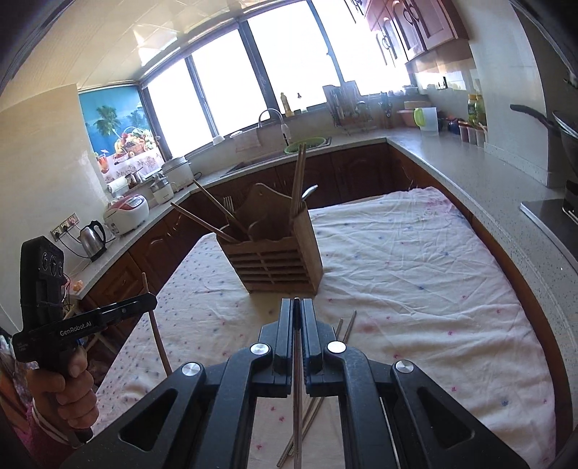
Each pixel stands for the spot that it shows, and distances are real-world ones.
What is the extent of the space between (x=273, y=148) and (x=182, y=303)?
1.62 metres

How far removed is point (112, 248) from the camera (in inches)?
40.14

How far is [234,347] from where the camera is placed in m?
0.32

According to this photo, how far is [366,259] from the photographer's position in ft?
1.30

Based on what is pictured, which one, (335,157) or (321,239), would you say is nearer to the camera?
(321,239)

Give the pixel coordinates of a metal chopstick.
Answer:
(297,390)

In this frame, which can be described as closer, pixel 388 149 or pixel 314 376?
pixel 314 376

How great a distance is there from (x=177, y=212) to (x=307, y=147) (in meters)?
1.00

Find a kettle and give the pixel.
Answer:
[92, 238]

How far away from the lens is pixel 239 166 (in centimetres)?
172.8

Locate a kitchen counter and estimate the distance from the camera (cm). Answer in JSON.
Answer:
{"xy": [470, 162], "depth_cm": 50.5}

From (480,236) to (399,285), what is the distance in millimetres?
237

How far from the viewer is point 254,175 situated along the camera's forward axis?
1.39 meters

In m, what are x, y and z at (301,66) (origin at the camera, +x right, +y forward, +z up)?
(0.069, 1.459, 1.581)

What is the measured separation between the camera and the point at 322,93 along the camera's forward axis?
1570 mm

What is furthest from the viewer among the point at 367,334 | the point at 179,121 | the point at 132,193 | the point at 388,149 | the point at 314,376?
the point at 179,121

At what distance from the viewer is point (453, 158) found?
569mm

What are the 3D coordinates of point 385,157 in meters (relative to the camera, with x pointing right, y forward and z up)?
(0.545, 1.161, 0.532)

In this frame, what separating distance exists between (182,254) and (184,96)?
1.69m

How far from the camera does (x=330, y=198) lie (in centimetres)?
139.3
